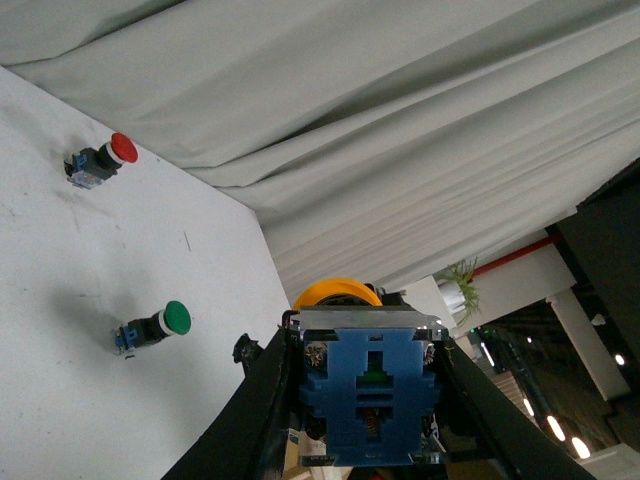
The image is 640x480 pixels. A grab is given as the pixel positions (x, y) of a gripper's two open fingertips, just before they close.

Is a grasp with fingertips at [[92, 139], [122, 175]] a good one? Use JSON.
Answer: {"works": true}

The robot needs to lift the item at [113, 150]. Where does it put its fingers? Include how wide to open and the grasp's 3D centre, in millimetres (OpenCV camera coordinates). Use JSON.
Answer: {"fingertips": [[84, 146], [127, 170]], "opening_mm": 65, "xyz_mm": [-252, -101, 467]}

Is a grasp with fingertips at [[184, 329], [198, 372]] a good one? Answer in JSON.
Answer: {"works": false, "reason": "misses"}

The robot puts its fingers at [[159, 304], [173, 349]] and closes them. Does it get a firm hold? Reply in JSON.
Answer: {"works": true}

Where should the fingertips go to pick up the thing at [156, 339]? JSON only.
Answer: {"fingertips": [[145, 303], [168, 352]]}

